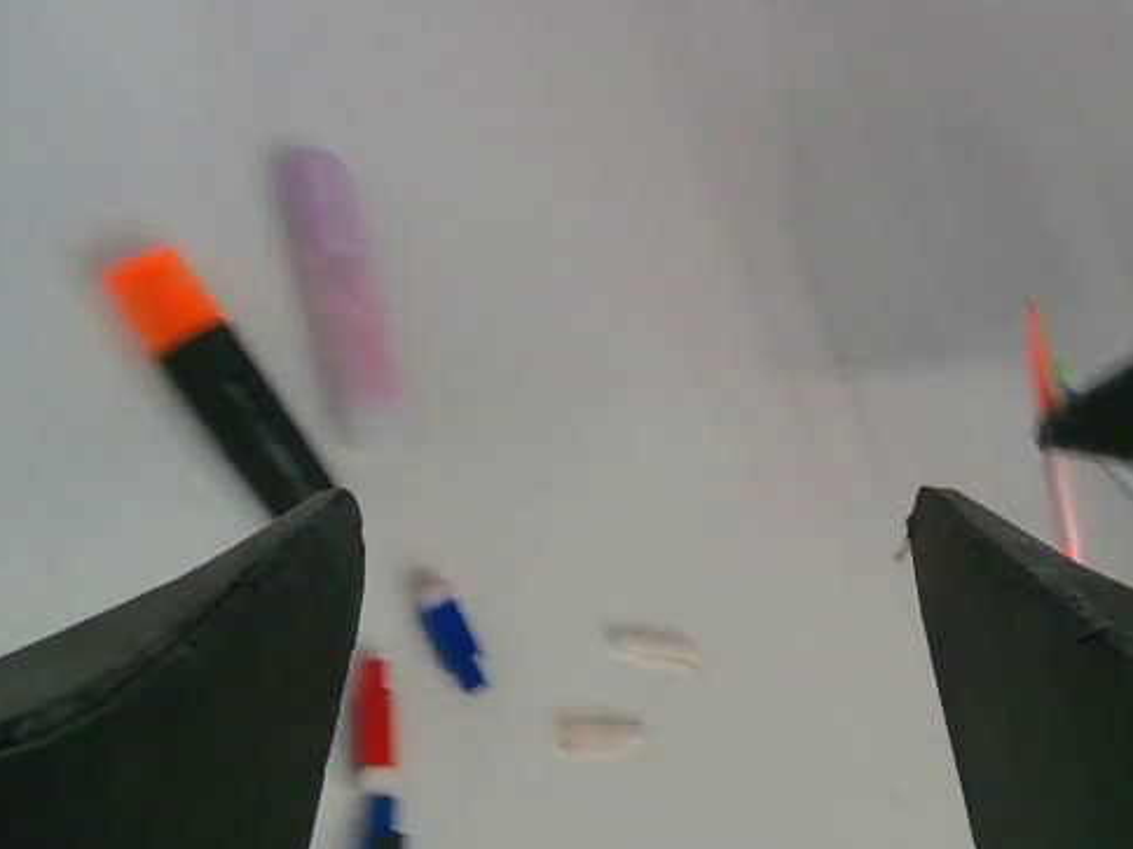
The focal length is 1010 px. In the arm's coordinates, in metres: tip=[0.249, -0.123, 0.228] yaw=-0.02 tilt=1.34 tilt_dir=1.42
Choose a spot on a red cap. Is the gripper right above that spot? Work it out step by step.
Red cap: pixel (373, 691)
Spot straight below the gripper: (328, 692)
Gap right in the picture ≈ 0.013 m
Gap up in the picture ≈ 0.001 m
Picture right, in the arm's axes = (cos(yaw), sin(yaw)) = (cos(-0.02), sin(-0.02)) = (1.000, -0.020)
Picture up, in the arm's axes = (-sin(yaw), cos(yaw)) = (0.020, 1.000)
Move = gap right · picture right + gap up · picture up = 0.013 · (1.000, -0.020) + 0.001 · (0.020, 1.000) = (0.013, 0.001) m
Target = tip + move = (0.249, -0.123) + (0.013, 0.001) = (0.262, -0.122) m
Distance to move = √(0.013² + 0.001²) = 0.013 m
Lined up (within 0.02 m)? 0.013 < 0.02, so yes
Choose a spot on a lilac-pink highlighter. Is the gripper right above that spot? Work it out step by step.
Lilac-pink highlighter: pixel (312, 176)
Spot straight below the gripper: (328, 692)
Gap right in the picture ≈ -0.032 m
Gap up in the picture ≈ 0.185 m
Picture right, in the arm's axes = (cos(yaw), sin(yaw)) = (cos(-0.02), sin(-0.02)) = (1.000, -0.020)
Picture up, in the arm's axes = (-sin(yaw), cos(yaw)) = (0.020, 1.000)
Move = gap right · picture right + gap up · picture up = -0.032 · (1.000, -0.020) + 0.185 · (0.020, 1.000) = (-0.028, 0.186) m
Target = tip + move = (0.249, -0.123) + (-0.028, 0.186) = (0.221, 0.063) m
Distance to move = √((-0.028)² + 0.186²) = 0.188 m
Lined up (within 0.02 m)? 0.188 ≥ 0.02, so no
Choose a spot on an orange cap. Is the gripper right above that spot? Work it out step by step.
Orange cap: pixel (160, 295)
Spot straight below the gripper: (328, 692)
Gap right in the picture ≈ -0.073 m
Gap up in the picture ≈ 0.121 m
Picture right, in the arm's axes = (cos(yaw), sin(yaw)) = (cos(-0.02), sin(-0.02)) = (1.000, -0.020)
Picture up, in the arm's axes = (-sin(yaw), cos(yaw)) = (0.020, 1.000)
Move = gap right · picture right + gap up · picture up = -0.073 · (1.000, -0.020) + 0.121 · (0.020, 1.000) = (-0.071, 0.122) m
Target = tip + move = (0.249, -0.123) + (-0.071, 0.122) = (0.178, -0.001) m
Distance to move = √((-0.071)² + 0.122²) = 0.141 m
Lined up (within 0.02 m)? 0.141 ≥ 0.02, so no
